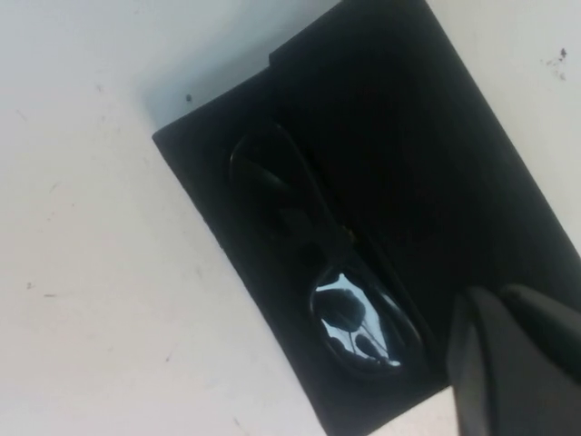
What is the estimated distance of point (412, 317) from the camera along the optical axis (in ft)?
0.827

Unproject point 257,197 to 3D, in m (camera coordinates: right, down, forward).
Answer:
(-0.015, -0.015, 0.258)

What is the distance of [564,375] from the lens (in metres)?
0.084

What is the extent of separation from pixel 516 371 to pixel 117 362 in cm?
23.4

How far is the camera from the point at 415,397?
253mm

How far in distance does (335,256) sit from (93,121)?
0.468 feet

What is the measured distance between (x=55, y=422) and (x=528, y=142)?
28.2 centimetres

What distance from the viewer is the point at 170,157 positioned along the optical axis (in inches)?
10.31

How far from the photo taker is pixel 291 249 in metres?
0.257

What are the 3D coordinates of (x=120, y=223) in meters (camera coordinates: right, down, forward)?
(-0.086, -0.003, 0.282)

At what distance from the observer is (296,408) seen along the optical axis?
0.278m

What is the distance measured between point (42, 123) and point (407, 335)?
211mm

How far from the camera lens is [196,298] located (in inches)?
11.03

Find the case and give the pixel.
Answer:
(436, 163)

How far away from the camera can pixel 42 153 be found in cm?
28.5
